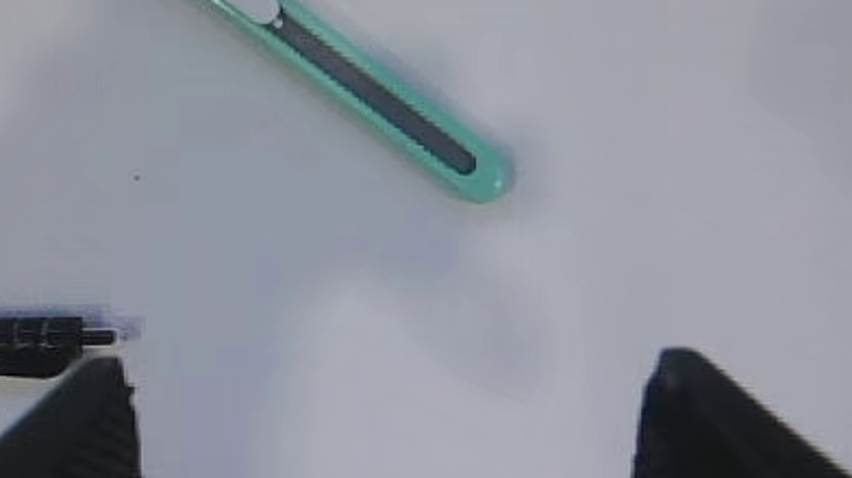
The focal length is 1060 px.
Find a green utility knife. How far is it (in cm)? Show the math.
Position in the image: (429, 135)
Endpoints: (299, 71), (332, 27)
Apparent size = √((332 - 299)² + (71 - 27)²) = 55 px
Actual size ≈ 1.5 cm
Depth = focal length × actual size / apparent size = 1060 × 1.5 / 55 = 28.9 cm
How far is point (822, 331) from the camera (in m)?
0.293
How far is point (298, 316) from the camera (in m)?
0.292
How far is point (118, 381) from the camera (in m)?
0.109
